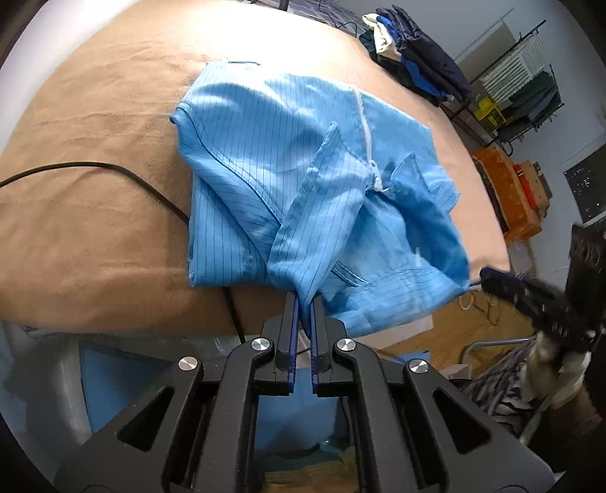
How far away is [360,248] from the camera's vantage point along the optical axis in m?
0.181

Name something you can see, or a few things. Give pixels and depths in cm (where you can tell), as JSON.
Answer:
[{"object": "black cable", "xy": [113, 167]}, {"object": "blue pinstriped garment", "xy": [303, 151], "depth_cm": 18.5}, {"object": "orange crate", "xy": [508, 189]}, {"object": "tan-covered table", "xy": [94, 209]}]

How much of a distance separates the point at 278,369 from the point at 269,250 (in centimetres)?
8.0

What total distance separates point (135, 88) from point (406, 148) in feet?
1.117

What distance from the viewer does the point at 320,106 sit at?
8.64 inches

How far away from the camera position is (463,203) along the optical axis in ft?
1.222

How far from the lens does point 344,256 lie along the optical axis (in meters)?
0.174

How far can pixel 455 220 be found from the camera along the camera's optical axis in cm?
33.2

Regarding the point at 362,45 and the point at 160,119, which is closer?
the point at 160,119

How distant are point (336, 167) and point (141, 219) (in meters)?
0.150

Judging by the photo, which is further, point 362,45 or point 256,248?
point 362,45

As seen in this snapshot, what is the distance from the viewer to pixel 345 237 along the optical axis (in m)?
0.143

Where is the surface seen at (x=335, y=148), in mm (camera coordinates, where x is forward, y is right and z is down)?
(171, 24, -71)

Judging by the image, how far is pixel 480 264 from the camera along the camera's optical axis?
0.330m

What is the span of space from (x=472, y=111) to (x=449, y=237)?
240.6 cm

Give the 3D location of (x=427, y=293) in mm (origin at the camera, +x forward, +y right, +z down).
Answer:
(164, 98, 43)

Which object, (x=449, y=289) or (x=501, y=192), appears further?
(x=501, y=192)

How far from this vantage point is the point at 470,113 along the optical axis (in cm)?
157.5
